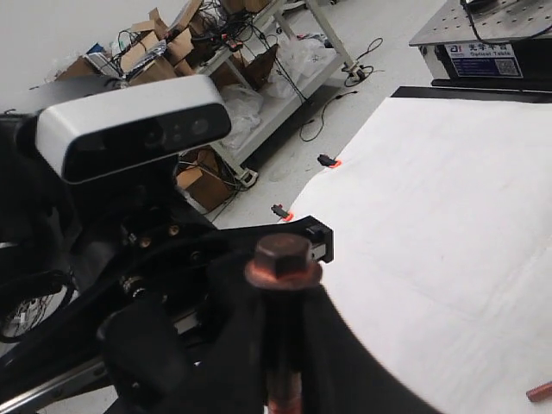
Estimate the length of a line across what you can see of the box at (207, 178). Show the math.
Real size ≈ 29.2 cm
Edges: (193, 166), (228, 198)
Apparent size = √((228 - 193)² + (198 - 166)²) = 47 px
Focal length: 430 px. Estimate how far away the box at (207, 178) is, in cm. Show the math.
Distance from the camera = focal length × real size / apparent size = 430 × 29.2 / 47 = 267.1 cm
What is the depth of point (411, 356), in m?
0.423
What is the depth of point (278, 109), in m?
2.532
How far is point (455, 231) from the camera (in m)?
0.489
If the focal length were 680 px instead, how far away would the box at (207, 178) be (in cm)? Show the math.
Distance from the camera = focal length × real size / apparent size = 680 × 29.2 / 47 = 422.5 cm
